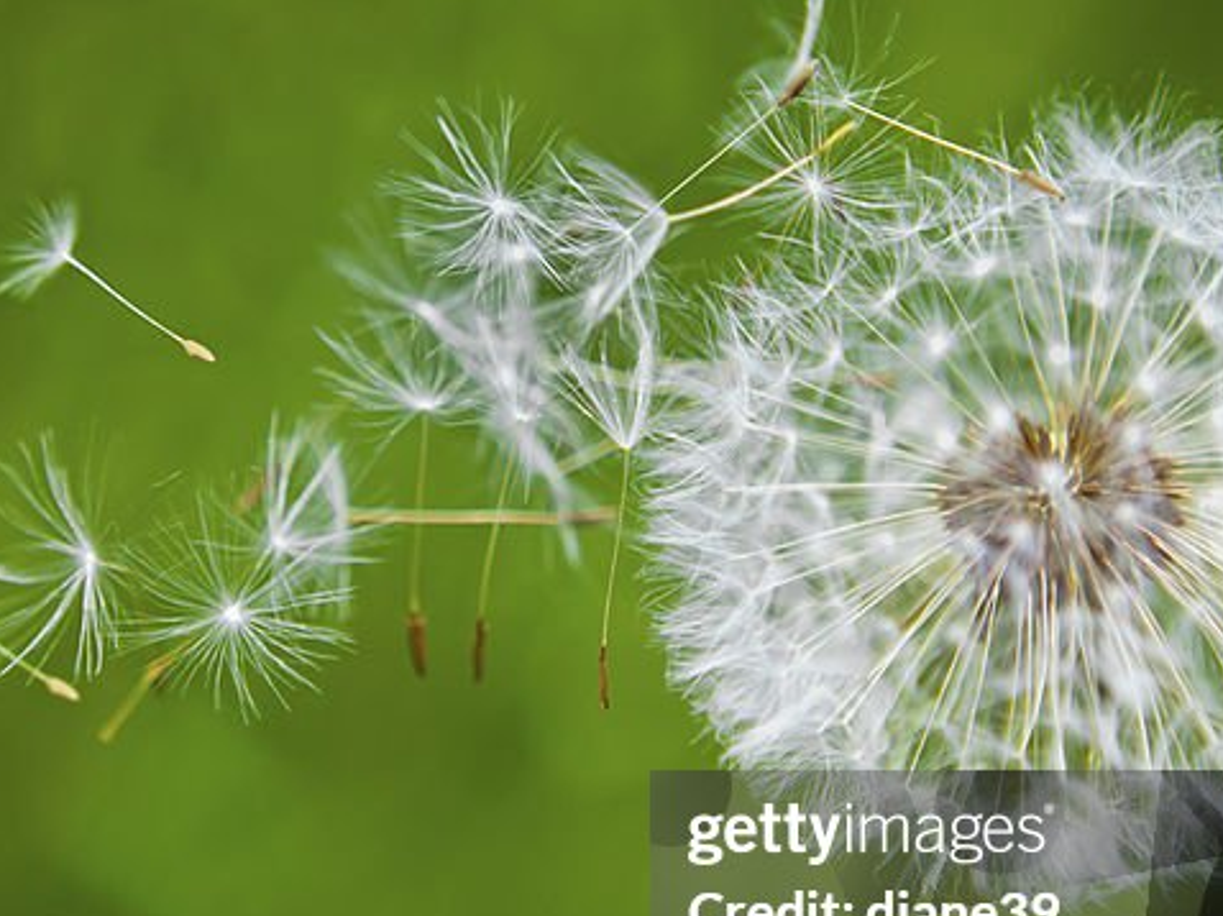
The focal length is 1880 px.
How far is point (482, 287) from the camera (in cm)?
10.8
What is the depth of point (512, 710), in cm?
12.0
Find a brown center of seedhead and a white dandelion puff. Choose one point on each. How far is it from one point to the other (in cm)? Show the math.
Brown center of seedhead: at (1063, 507), depth ≈ 10.1 cm
White dandelion puff: at (1050, 487), depth ≈ 10.1 cm
Offset across the image ≈ 0.1 cm
Depth offset = 10.1 - 10.1 = 0.0 cm
Total distance = √(offset across the image² + depth offset²) = √(0.1² + 0.0²) = 0.1 cm
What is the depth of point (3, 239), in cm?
12.2
